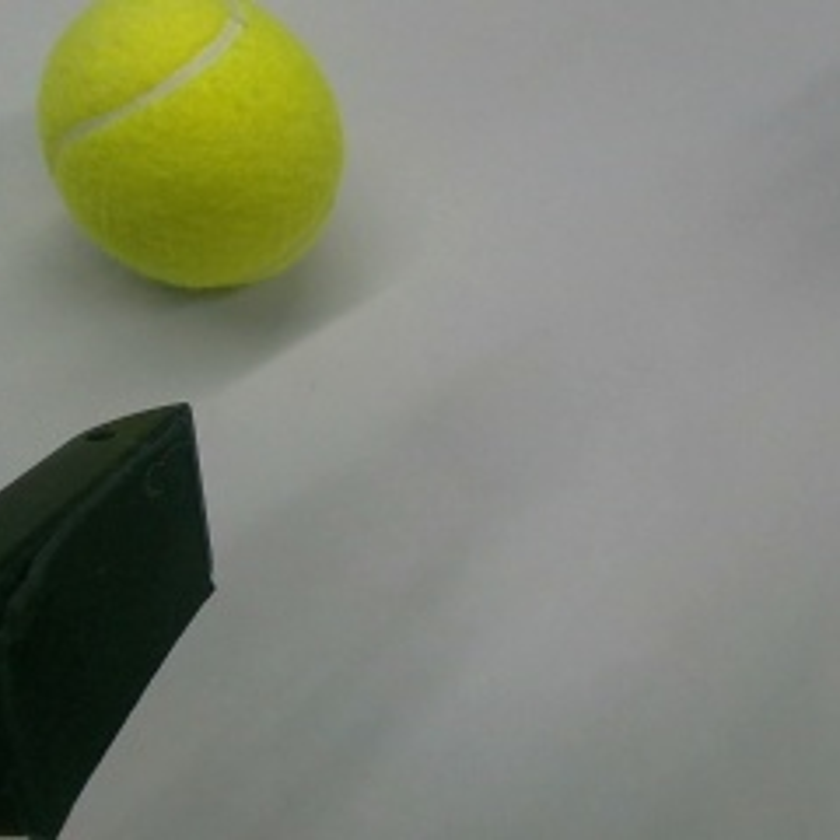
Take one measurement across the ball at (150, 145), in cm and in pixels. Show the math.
Physical size ≈ 6.2 cm
Endpoints: (43, 145), (344, 145)
Size in the image = 344 - 43 = 301 px
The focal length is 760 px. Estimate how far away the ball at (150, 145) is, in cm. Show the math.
Distance = focal length · physical size / size in the image = 760 · 6.2 / 301 = 15.7 cm
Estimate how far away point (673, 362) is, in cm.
22.8
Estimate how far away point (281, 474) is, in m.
0.181
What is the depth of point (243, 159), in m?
0.155
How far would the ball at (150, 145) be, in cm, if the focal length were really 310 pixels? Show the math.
Distance = focal length · physical size / size in the image = 310 · 6.2 / 301 = 6.4 cm
